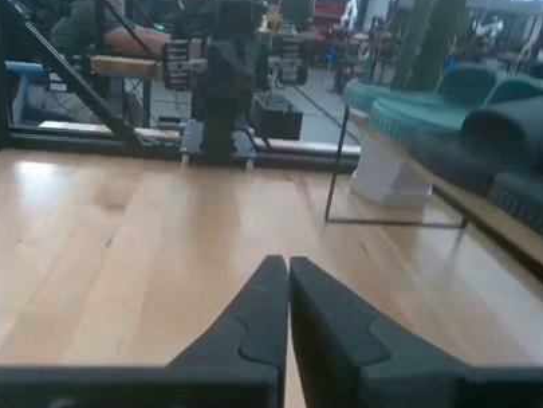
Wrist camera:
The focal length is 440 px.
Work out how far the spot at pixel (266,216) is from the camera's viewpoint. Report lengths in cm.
About 56.7 centimetres

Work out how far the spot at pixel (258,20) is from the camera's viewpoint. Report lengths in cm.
About 55.5 centimetres

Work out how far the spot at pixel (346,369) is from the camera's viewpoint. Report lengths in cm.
About 6.5 centimetres

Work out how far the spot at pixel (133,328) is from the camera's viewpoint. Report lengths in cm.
About 34.6 centimetres

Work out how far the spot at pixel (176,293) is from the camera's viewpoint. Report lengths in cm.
About 39.5 centimetres

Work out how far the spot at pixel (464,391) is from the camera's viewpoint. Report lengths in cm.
About 3.8 centimetres

